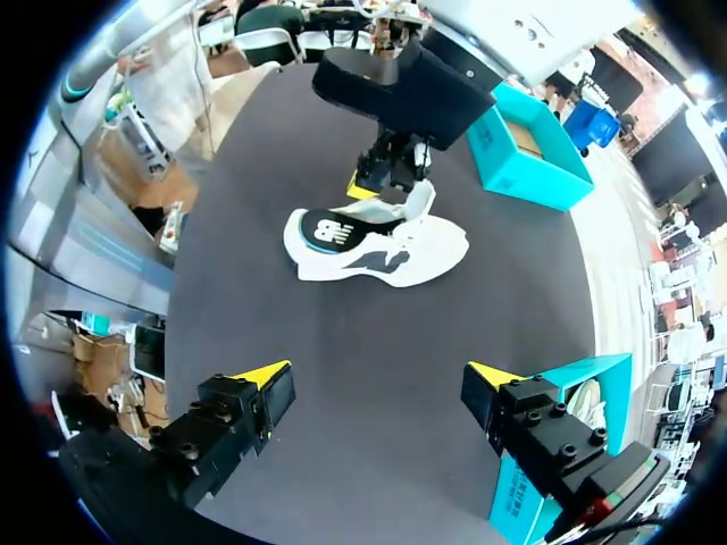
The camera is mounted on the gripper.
is the point at (259, 385) further away than 6 centimetres from cam
True or false? true
i need the depth for the point at (479, 388)
I need it in centimeters. Roughly is fine. Write numbers in words. nine centimetres
What is the depth value of the point at (406, 100), in centimeters? Roughly is fine. Write numbers in words. twelve centimetres
